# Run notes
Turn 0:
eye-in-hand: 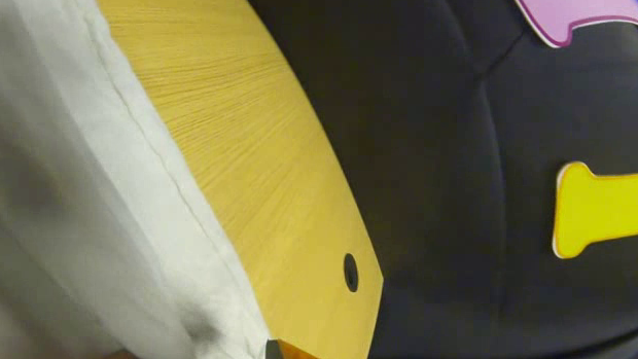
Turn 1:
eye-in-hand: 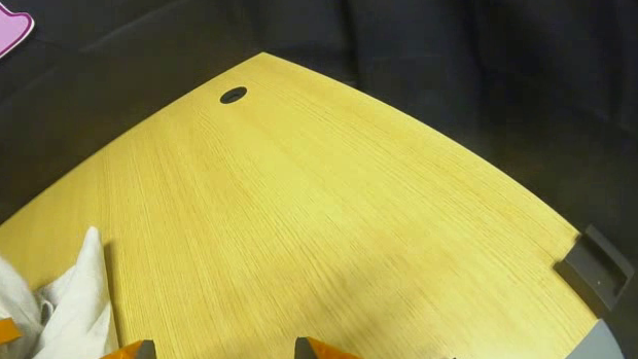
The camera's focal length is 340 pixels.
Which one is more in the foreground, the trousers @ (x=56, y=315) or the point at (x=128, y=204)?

trousers @ (x=56, y=315)

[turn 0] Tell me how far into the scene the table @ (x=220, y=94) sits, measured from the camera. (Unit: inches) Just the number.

10.6

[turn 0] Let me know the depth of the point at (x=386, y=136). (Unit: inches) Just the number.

18.3

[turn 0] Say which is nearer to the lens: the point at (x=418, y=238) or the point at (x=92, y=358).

point at (x=92, y=358)

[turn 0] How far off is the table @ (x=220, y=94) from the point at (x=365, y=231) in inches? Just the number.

14.8

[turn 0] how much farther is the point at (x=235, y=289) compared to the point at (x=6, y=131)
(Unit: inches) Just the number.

4.0

